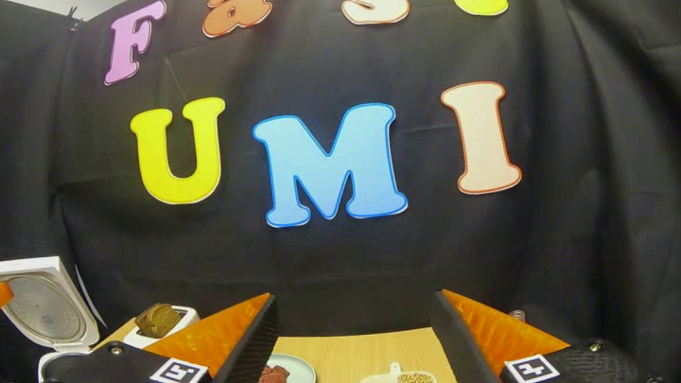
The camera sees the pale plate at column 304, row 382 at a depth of 51.8 centimeters.
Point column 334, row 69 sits 68.8 centimeters from the camera.
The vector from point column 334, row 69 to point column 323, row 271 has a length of 55.8 centimeters.
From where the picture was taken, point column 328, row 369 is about 56.8 centimeters away.
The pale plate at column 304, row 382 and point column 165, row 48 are 107.6 centimeters apart.
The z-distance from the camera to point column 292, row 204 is 70.7 centimeters.
